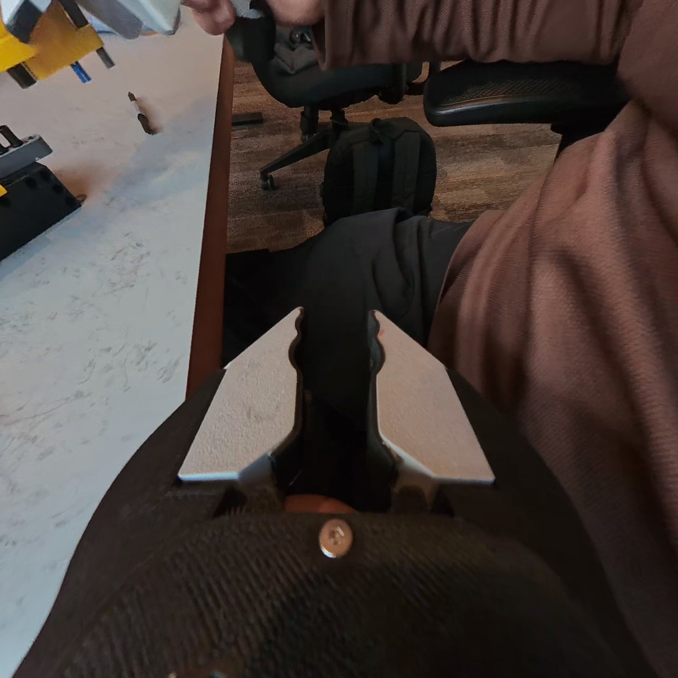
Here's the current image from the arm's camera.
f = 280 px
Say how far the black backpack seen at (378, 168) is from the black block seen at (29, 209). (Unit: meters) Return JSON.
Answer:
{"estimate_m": 0.693}
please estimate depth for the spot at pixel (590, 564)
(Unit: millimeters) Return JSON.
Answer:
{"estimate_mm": 50}
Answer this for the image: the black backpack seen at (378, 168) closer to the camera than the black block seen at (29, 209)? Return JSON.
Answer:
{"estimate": false}
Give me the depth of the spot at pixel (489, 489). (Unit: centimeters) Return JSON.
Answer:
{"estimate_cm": 6.1}
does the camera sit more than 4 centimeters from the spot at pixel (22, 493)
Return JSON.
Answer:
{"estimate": true}
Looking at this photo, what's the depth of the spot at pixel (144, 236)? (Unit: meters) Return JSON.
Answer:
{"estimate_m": 0.162}
